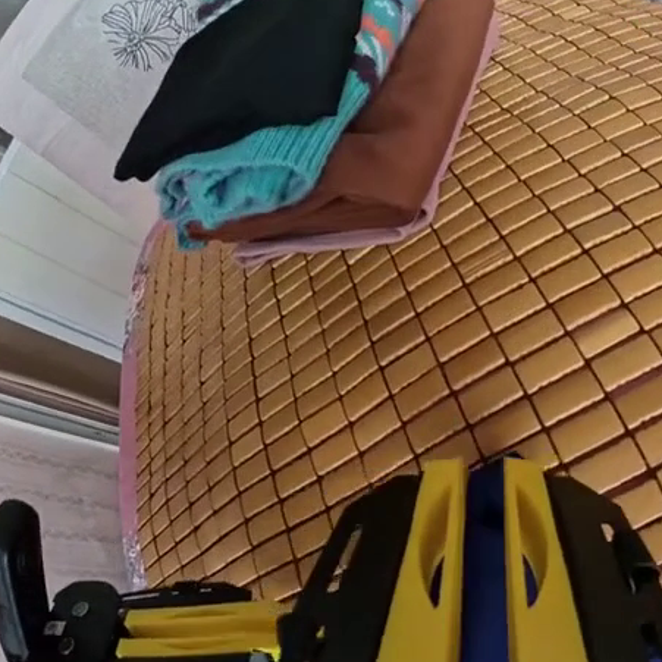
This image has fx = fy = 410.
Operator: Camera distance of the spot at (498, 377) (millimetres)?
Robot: It's 239 mm away.
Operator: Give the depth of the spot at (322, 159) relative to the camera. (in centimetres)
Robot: I'd say 29.2 cm.
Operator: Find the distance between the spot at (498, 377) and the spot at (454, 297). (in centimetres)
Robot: My estimate is 7.6 cm.
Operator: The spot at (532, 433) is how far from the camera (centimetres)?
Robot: Its depth is about 20.9 cm.
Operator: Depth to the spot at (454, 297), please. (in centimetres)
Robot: 29.2 cm from the camera.
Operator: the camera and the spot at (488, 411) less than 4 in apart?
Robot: no
